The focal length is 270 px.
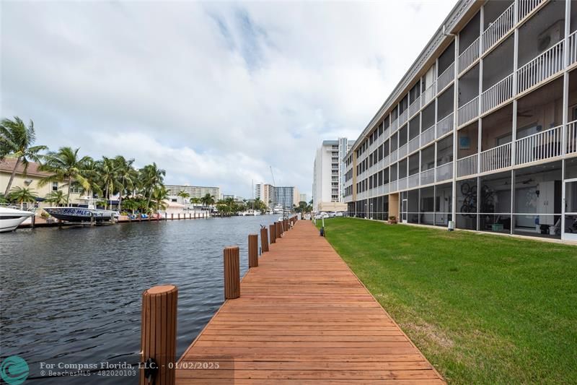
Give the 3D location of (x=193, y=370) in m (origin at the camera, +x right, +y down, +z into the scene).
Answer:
(-1.18, 2.22, 3.34)

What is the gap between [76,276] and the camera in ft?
36.4

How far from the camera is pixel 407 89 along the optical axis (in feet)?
82.9

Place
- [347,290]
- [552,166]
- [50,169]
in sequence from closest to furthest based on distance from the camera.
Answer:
[347,290], [552,166], [50,169]

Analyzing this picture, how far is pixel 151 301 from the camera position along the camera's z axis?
2691mm

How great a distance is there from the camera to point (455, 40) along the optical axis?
17953mm

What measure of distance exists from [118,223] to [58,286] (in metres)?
47.3

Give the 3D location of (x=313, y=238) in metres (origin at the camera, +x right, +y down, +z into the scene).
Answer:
(1.78, 3.30, 19.20)

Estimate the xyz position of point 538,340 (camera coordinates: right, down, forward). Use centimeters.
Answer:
(367, 217, 394)

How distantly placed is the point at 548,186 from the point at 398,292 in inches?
616

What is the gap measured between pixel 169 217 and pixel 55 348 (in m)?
74.7

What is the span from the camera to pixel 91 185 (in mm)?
47562

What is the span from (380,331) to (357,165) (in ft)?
147

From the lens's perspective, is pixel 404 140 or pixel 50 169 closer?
pixel 404 140

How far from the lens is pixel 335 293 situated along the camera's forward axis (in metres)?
6.57

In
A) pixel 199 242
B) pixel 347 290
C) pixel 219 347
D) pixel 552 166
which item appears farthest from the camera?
pixel 199 242

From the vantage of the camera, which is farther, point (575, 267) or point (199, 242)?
point (199, 242)

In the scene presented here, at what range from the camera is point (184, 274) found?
1134 cm

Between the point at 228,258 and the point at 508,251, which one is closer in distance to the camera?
the point at 228,258

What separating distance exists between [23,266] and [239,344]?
14664 mm

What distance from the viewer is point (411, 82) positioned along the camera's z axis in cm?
2414

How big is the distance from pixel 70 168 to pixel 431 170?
1925 inches

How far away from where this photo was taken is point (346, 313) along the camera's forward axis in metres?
5.27
